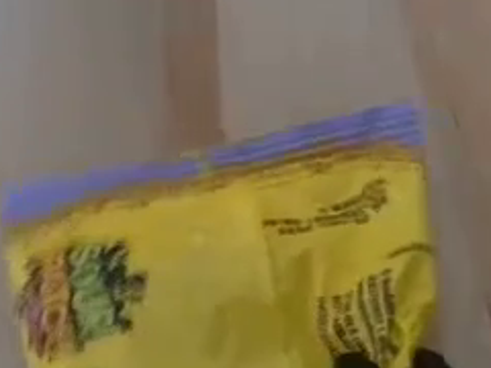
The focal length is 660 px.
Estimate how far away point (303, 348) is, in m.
0.10
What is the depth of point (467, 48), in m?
0.14
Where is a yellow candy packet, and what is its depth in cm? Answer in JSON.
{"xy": [228, 266], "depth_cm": 11.0}
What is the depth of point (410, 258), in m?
0.11
